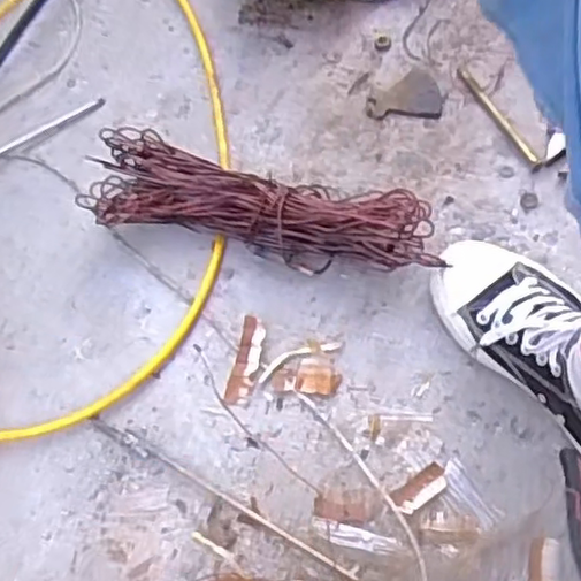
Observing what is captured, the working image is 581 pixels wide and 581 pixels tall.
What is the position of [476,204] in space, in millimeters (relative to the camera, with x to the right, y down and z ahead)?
(176, -81, 718)

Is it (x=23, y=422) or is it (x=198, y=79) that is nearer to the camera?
(x=23, y=422)

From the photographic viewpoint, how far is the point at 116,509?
2.029ft

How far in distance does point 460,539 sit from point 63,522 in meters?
0.31

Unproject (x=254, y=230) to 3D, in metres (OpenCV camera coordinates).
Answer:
(-0.030, -0.052, 0.682)

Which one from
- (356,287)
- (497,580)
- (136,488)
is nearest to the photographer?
(497,580)

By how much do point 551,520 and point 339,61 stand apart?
49.5 centimetres

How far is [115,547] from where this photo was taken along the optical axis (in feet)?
1.99

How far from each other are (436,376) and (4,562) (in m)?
0.37

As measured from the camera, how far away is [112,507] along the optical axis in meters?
0.62

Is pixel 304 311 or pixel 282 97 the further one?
pixel 282 97

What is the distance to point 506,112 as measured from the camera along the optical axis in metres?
0.76

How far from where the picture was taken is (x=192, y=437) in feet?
2.09

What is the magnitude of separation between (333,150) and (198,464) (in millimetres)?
328

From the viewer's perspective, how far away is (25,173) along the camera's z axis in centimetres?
76.8

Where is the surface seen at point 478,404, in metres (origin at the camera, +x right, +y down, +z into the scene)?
(0.156, 0.095, 0.626)

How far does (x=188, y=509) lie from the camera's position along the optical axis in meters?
0.61

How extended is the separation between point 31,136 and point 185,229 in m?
0.19

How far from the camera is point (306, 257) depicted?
2.248 ft

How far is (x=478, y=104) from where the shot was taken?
0.77 m

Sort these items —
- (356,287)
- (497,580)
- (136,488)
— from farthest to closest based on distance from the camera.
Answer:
(356,287), (136,488), (497,580)

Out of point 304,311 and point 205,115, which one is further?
point 205,115

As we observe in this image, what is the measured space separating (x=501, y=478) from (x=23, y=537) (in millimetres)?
378
